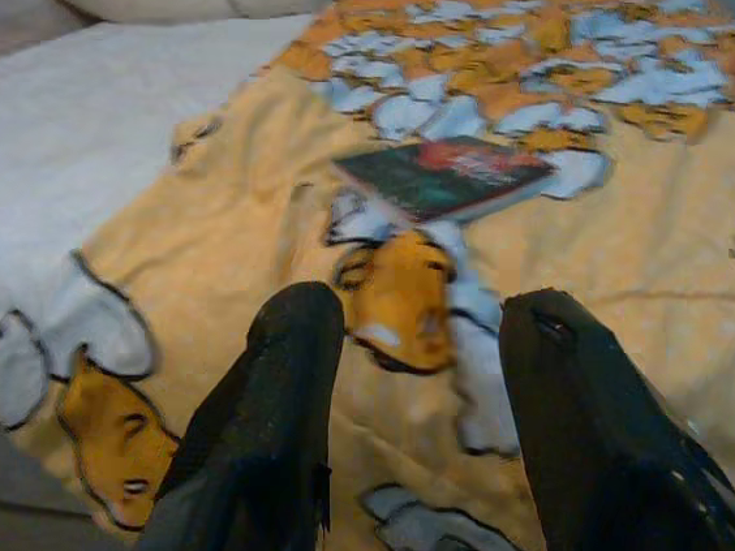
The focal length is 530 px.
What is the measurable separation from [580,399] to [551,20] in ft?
3.80

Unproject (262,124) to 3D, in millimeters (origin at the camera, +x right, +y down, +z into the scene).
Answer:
(-110, -159, 560)

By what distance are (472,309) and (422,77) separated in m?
0.56

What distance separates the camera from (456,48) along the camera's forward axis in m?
0.93

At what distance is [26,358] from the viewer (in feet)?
1.46

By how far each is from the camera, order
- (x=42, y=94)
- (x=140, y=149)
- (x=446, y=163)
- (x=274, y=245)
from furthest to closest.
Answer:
(x=42, y=94)
(x=140, y=149)
(x=446, y=163)
(x=274, y=245)

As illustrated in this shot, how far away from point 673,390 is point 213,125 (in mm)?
478

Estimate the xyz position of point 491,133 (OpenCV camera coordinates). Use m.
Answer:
(0.145, -0.165, 0.616)

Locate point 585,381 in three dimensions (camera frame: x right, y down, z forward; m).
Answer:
(0.029, 0.014, 0.069)

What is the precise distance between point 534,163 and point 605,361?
496 mm

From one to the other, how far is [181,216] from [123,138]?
319mm

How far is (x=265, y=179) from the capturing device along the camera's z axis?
534 mm

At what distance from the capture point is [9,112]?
2.898 ft

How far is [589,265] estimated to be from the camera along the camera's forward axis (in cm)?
41.6

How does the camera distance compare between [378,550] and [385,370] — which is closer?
[385,370]

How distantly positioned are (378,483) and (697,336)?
0.25m

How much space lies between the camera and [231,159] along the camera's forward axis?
0.55 m

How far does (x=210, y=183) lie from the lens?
53.5 cm

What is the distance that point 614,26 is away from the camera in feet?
3.14

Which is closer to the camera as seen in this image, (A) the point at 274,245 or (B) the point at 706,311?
(B) the point at 706,311

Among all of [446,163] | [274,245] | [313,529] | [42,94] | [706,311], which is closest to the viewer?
[313,529]

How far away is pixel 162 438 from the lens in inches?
15.96

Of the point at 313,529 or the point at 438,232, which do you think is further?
the point at 438,232
